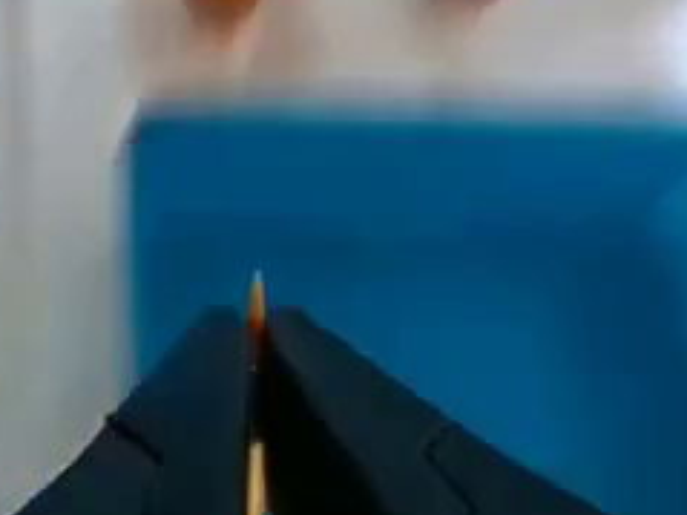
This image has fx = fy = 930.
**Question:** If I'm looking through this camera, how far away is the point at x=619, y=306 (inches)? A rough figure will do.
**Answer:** 16

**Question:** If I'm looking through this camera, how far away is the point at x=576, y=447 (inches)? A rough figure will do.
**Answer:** 15

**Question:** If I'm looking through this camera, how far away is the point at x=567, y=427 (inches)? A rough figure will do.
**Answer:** 15

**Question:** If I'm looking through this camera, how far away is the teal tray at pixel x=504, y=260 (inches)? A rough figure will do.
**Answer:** 16

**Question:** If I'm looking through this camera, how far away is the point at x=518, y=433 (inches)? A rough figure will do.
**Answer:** 15

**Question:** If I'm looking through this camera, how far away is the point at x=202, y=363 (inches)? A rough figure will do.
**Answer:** 3

